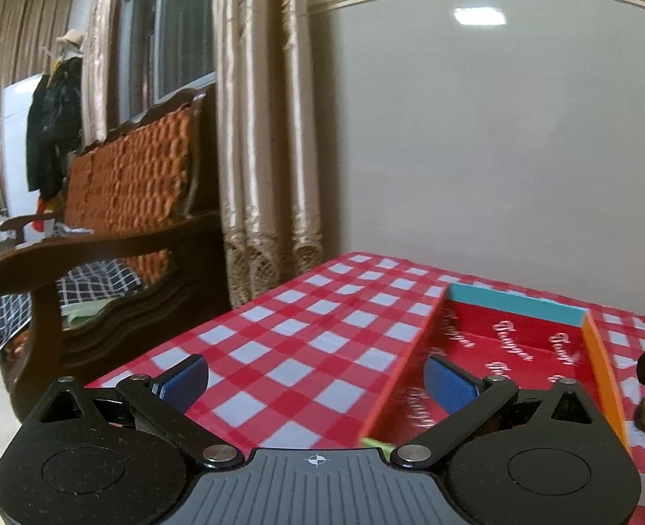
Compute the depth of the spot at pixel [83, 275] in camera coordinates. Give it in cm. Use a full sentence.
From where the picture was taken, the spot at pixel [83, 275] is about 81.6 cm away.
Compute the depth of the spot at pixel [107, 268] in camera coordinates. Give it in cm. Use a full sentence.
The depth of the spot at pixel [107, 268] is 85.4 cm.
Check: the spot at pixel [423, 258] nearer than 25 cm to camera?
no
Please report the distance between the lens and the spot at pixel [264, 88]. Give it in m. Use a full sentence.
Along the camera's viewing axis, the spot at pixel [264, 88] is 0.557 m out.
